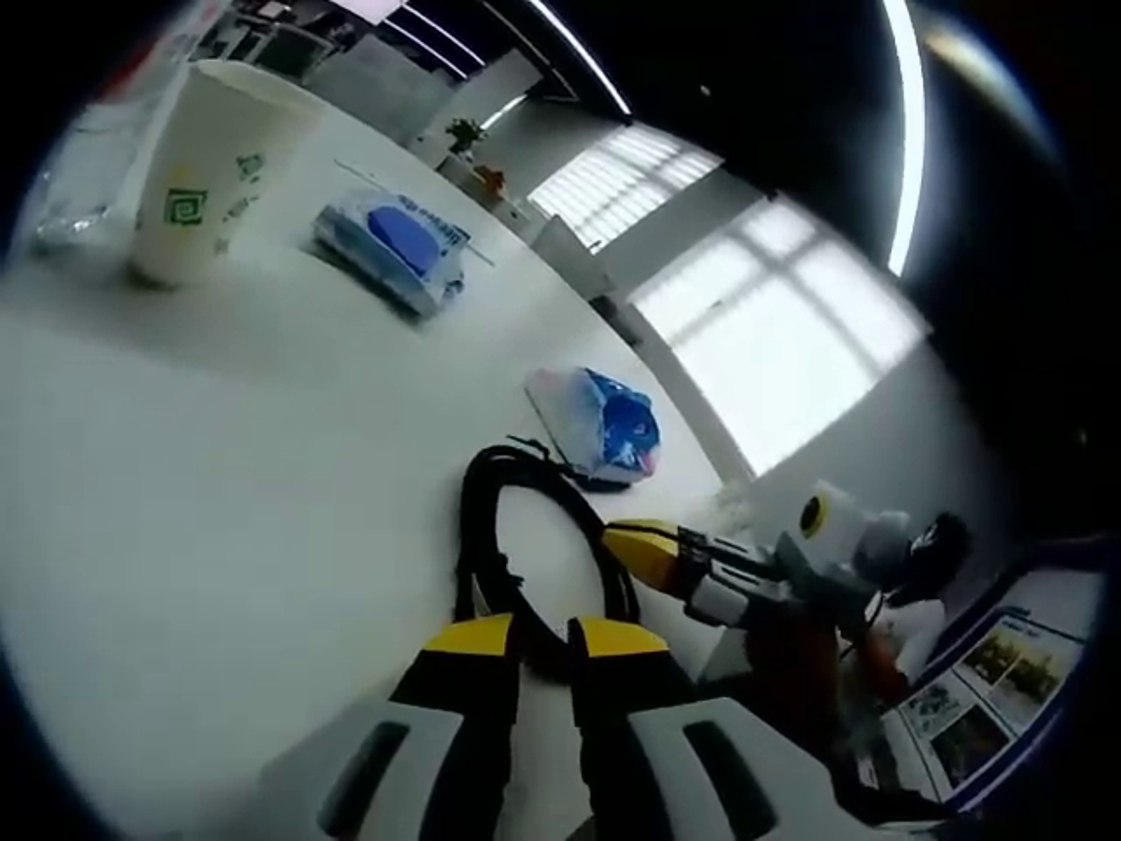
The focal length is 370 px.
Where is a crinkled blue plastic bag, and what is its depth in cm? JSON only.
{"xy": [601, 424], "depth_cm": 27.6}
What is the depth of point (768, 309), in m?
2.030
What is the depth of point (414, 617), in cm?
11.6
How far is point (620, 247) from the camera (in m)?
2.800
